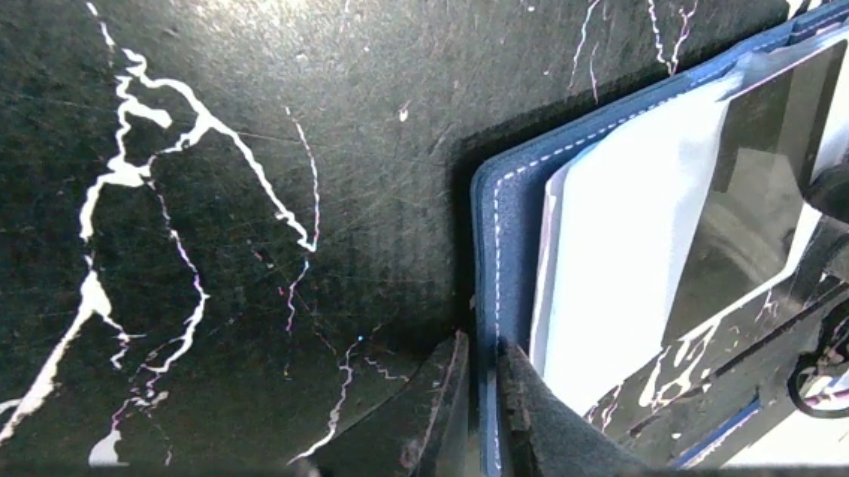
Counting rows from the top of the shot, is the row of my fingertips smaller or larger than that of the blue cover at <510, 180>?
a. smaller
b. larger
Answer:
b. larger
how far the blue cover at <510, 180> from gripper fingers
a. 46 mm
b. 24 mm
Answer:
a. 46 mm
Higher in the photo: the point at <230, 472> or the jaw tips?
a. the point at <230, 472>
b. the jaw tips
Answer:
b. the jaw tips
